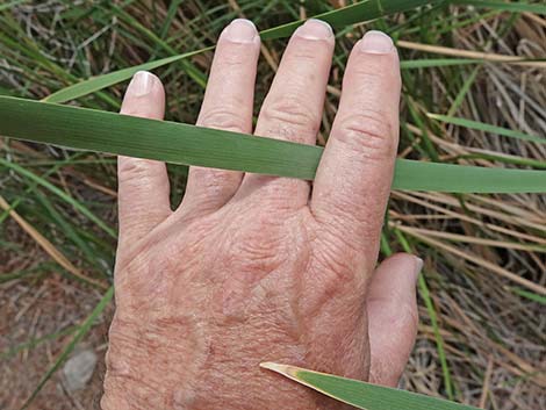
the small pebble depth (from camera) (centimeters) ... 65.0
